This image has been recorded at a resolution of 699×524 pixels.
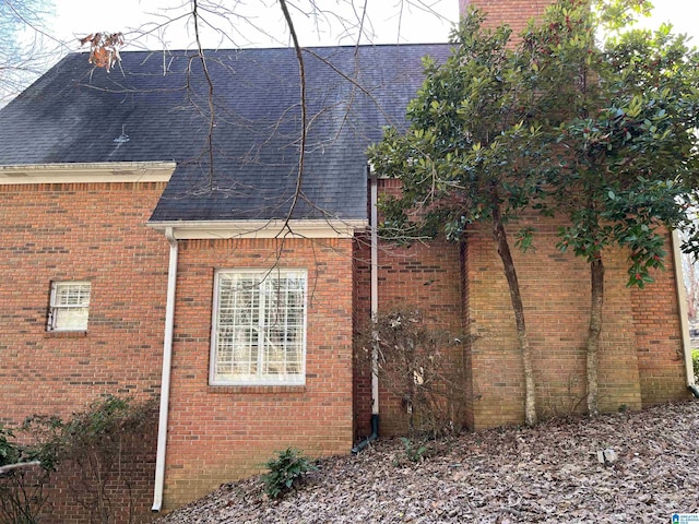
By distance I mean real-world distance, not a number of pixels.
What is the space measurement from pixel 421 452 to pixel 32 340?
22.9 feet

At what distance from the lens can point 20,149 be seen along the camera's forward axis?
33.1 feet

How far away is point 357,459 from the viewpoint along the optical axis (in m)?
7.52

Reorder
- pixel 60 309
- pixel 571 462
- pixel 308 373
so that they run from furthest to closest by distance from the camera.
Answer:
pixel 60 309 > pixel 308 373 > pixel 571 462

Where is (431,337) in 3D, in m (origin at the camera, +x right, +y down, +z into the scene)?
(1.20, 1.10, 7.50)

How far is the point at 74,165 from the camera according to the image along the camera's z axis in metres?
9.34

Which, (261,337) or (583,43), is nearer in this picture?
(583,43)

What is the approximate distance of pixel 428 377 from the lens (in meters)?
7.47

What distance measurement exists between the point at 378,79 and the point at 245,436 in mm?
8094

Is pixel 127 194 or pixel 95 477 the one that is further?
pixel 127 194

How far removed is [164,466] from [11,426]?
325 cm

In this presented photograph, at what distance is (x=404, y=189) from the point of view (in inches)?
324

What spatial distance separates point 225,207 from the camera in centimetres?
843

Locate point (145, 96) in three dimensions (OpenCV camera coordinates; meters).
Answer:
(-4.63, -3.76, 11.76)

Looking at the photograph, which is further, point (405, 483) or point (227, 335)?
point (227, 335)

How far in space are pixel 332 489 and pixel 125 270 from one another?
5.45 m

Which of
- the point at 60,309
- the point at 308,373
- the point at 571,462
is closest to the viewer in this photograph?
the point at 571,462

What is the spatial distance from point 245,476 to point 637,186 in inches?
268

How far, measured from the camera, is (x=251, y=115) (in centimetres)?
1084

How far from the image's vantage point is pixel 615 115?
262 inches

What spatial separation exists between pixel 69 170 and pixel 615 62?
9.22 metres

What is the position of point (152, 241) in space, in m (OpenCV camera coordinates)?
(-3.57, -0.37, 9.38)

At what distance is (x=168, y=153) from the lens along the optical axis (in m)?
9.82
